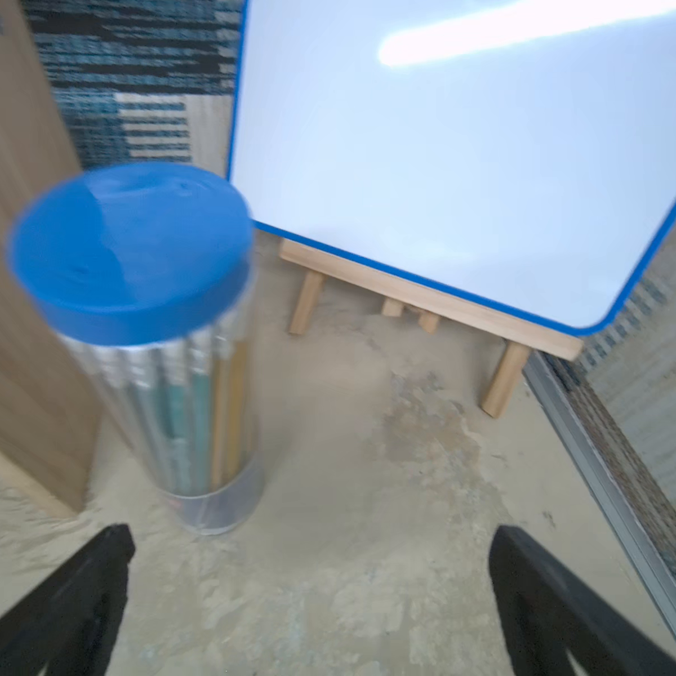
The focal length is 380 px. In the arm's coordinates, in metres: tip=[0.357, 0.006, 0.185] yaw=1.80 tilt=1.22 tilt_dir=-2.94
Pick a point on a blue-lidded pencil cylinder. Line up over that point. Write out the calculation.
Blue-lidded pencil cylinder: at (152, 327)
Going straight down, the gripper lands at: (289, 644)
Error right in the picture ~ -0.045 m
Error up in the picture ~ 0.041 m
Picture right, in the arm's axes = (cos(yaw), sin(yaw)) = (cos(1.80), sin(1.80)) = (-0.227, 0.974)
Picture up, in the arm's axes = (-sin(yaw), cos(yaw)) = (-0.974, -0.227)
Move = error right * picture right + error up * picture up = -0.045 * (-0.227, 0.974) + 0.041 * (-0.974, -0.227) = (-0.030, -0.053) m
Target = tip + move = (0.357, 0.006) + (-0.030, -0.053) = (0.327, -0.047) m
Distance to move = sqrt((-0.030)**2 + (-0.053)**2) = 0.061 m
Lined up before moving (within 0.02 m)? 0.061 >= 0.02, so no
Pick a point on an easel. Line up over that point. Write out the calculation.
Easel: at (479, 146)
Going straight down, the gripper lands at: (289, 644)
Error right in the picture ~ 0.105 m
Error up in the picture ~ 0.225 m
Picture right, in the arm's axes = (cos(yaw), sin(yaw)) = (cos(1.80), sin(1.80)) = (-0.227, 0.974)
Picture up, in the arm's axes = (-sin(yaw), cos(yaw)) = (-0.974, -0.227)
Move = error right * picture right + error up * picture up = 0.105 * (-0.227, 0.974) + 0.225 * (-0.974, -0.227) = (-0.243, 0.051) m
Target = tip + move = (0.357, 0.006) + (-0.243, 0.051) = (0.114, 0.057) m
Distance to move = sqrt((-0.243)**2 + 0.051**2) = 0.248 m
Lined up before moving (within 0.02 m)? 0.248 >= 0.02, so no
